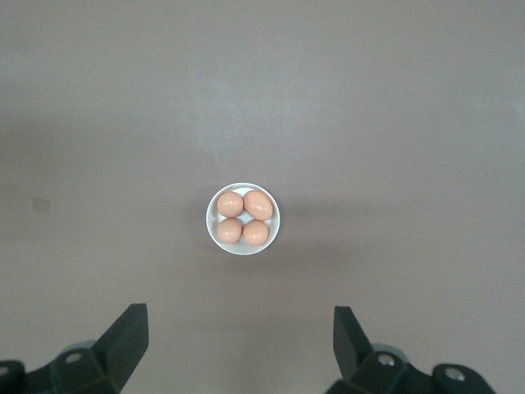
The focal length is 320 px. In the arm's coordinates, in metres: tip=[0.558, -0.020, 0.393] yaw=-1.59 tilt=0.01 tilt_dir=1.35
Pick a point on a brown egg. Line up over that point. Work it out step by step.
Brown egg: at (257, 204)
Where the gripper would land: (257, 210)
Offset right in the picture ≈ 0.002 m
Offset up in the picture ≈ 0.009 m
Picture right, in the arm's axes = (cos(yaw), sin(yaw)) = (cos(-1.59), sin(-1.59)) = (-0.019, -1.000)
Picture up, in the arm's axes = (-sin(yaw), cos(yaw)) = (1.000, -0.019)
Move = offset right × picture right + offset up × picture up = 0.002 × (-0.019, -1.000) + 0.009 × (1.000, -0.019) = (0.009, -0.002) m
Goal = tip + move = (0.558, -0.020) + (0.009, -0.002) = (0.567, -0.022) m
Length of the move = √(0.009² + (-0.002)²) = 0.009 m
Lined up before the move (within 0.02 m)? 0.009 < 0.02, so yes
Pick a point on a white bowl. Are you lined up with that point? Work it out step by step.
White bowl: at (241, 248)
Where the gripper would land: (257, 210)
Offset right in the picture ≈ -0.027 m
Offset up in the picture ≈ -0.063 m
Picture right, in the arm's axes = (cos(yaw), sin(yaw)) = (cos(-1.59), sin(-1.59)) = (-0.019, -1.000)
Picture up, in the arm's axes = (-sin(yaw), cos(yaw)) = (1.000, -0.019)
Move = offset right × picture right + offset up × picture up = -0.027 × (-0.019, -1.000) + (-0.063) × (1.000, -0.019) = (-0.062, 0.028) m
Goal = tip + move = (0.558, -0.020) + (-0.062, 0.028) = (0.496, 0.008) m
Length of the move = √((-0.062)² + 0.028²) = 0.068 m
Lined up (within 0.02 m)? 0.068 ≥ 0.02, so no
